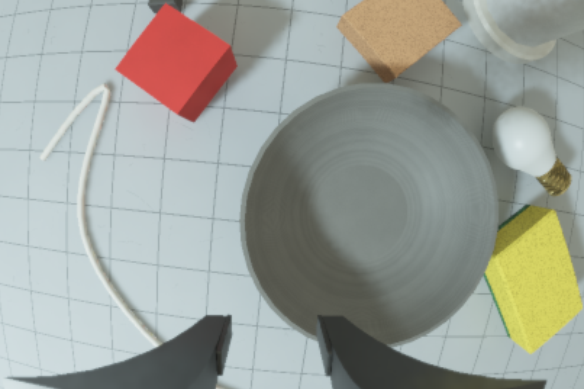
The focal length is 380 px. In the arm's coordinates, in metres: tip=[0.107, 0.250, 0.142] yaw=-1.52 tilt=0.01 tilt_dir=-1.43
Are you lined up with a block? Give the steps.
Block: at (178, 63)
Where the gripper would land: (272, 240)
Gap right in the image ≈ -0.054 m
Gap up in the image ≈ 0.110 m
Image right, in the arm's axes = (cos(yaw), sin(yaw)) = (cos(-1.52), sin(-1.52)) = (0.051, -0.999)
Image up, in the arm's axes = (-sin(yaw), cos(yaw)) = (0.999, 0.051)
Move = gap right × image right + gap up × image up = -0.054 × (0.051, -0.999) + 0.110 × (0.999, 0.051) = (0.107, 0.060) m
New position = tip + move = (0.107, 0.250) + (0.107, 0.060) = (0.214, 0.310) m
Distance to move = √(0.107² + 0.060²) = 0.123 m
Lined up (within 0.02 m)? 0.123 ≥ 0.02, so no
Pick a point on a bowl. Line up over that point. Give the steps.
Bowl: at (370, 214)
Where the gripper would land: (272, 240)
Gap right in the image ≈ 0.071 m
Gap up in the image ≈ 0.014 m
Image right, in the arm's axes = (cos(yaw), sin(yaw)) = (cos(-1.52), sin(-1.52)) = (0.051, -0.999)
Image up, in the arm's axes = (-sin(yaw), cos(yaw)) = (0.999, 0.051)
Move = gap right × image right + gap up × image up = 0.071 × (0.051, -0.999) + 0.014 × (0.999, 0.051) = (0.018, -0.070) m
New position = tip + move = (0.107, 0.250) + (0.018, -0.070) = (0.125, 0.180) m
Distance to move = √(0.018² + (-0.070)²) = 0.072 m
Lined up already (within 0.02 m)? 0.072 ≥ 0.02, so no
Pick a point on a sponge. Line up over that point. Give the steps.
Sponge: at (532, 277)
Where the gripper would land: (272, 240)
Gap right in the image ≈ 0.198 m
Gap up in the image ≈ -0.029 m
Image right, in the arm's axes = (cos(yaw), sin(yaw)) = (cos(-1.52), sin(-1.52)) = (0.051, -0.999)
Image up, in the arm's axes = (-sin(yaw), cos(yaw)) = (0.999, 0.051)
Move = gap right × image right + gap up × image up = 0.198 × (0.051, -0.999) + (-0.029) × (0.999, 0.051) = (-0.019, -0.199) m
New position = tip + move = (0.107, 0.250) + (-0.019, -0.199) = (0.088, 0.051) m
Distance to move = √((-0.019)² + (-0.199)²) = 0.200 m
Lined up already (within 0.02 m)? 0.200 ≥ 0.02, so no
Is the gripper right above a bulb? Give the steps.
Bulb: at (529, 148)
Where the gripper would land: (272, 240)
Gap right in the image ≈ 0.179 m
Gap up in the image ≈ 0.067 m
Image right, in the arm's axes = (cos(yaw), sin(yaw)) = (cos(-1.52), sin(-1.52)) = (0.051, -0.999)
Image up, in the arm's axes = (-sin(yaw), cos(yaw)) = (0.999, 0.051)
Move = gap right × image right + gap up × image up = 0.179 × (0.051, -0.999) + 0.067 × (0.999, 0.051) = (0.076, -0.175) m
New position = tip + move = (0.107, 0.250) + (0.076, -0.175) = (0.183, 0.075) m
Distance to move = √(0.076² + (-0.175)²) = 0.191 m
Lined up (within 0.02 m)? 0.191 ≥ 0.02, so no
